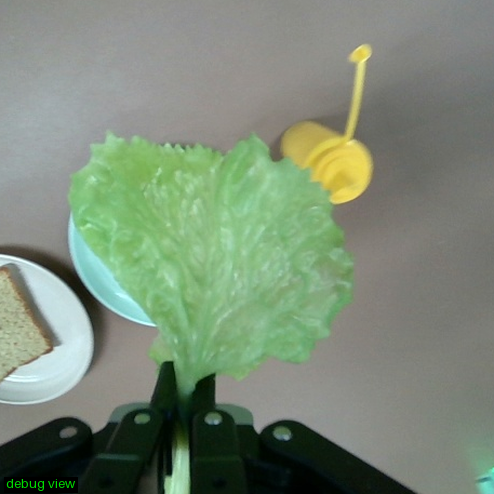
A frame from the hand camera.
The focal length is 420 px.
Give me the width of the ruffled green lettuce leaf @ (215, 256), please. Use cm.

Approx. 8.3 cm.

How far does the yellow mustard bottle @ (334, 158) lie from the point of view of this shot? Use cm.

Approx. 28.1 cm.

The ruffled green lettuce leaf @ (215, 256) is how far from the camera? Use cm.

Approx. 14.7 cm.

